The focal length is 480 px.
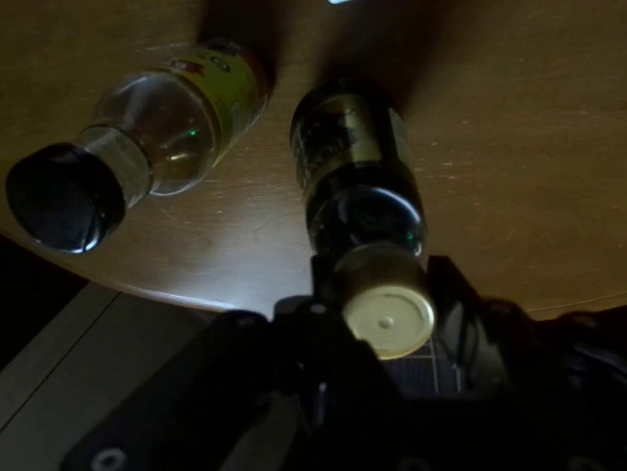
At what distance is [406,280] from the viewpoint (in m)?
0.156

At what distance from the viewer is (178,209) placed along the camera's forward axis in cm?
41.0

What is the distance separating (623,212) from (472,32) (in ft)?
0.534

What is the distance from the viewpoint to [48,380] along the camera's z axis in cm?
89.3

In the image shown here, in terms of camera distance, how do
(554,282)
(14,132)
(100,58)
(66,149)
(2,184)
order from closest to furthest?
(66,149) < (100,58) < (554,282) < (14,132) < (2,184)

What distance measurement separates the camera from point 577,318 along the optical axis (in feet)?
0.412

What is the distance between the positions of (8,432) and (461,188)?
2.865 feet

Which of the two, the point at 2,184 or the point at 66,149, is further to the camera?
the point at 2,184

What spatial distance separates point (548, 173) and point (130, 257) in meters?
0.359

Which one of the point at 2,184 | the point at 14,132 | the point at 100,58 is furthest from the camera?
the point at 2,184

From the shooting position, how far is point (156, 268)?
450 millimetres

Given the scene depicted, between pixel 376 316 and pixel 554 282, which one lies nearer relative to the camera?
pixel 376 316

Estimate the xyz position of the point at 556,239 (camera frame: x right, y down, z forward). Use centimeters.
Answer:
(17.6, 0.3, 35.8)

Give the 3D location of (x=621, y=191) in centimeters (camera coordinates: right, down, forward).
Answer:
(20.6, -2.9, 33.2)

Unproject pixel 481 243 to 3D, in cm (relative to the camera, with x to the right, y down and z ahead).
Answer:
(12.7, 0.6, 37.1)

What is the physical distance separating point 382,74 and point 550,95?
0.348 ft

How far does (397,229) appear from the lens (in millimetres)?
199

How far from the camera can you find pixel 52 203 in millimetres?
174

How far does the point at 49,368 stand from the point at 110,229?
87.5cm

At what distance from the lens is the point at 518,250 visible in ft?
1.210

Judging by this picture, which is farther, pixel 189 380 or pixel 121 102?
pixel 121 102

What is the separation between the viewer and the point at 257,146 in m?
0.366

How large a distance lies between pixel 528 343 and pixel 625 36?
0.264 meters
